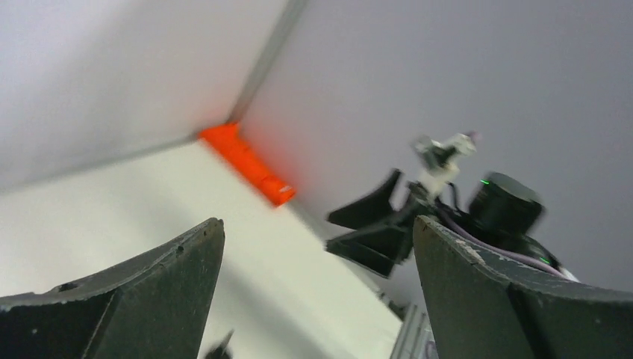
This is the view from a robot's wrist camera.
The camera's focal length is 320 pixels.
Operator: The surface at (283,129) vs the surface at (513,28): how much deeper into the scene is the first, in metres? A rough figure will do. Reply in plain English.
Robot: In this image, the surface at (283,129) is behind the surface at (513,28) by roughly 0.29 meters.
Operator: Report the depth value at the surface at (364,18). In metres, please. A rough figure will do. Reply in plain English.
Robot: The surface at (364,18) sits 0.73 meters from the camera.
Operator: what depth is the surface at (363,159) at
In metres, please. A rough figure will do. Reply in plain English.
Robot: The distance between the camera and the surface at (363,159) comes out to 0.83 meters.
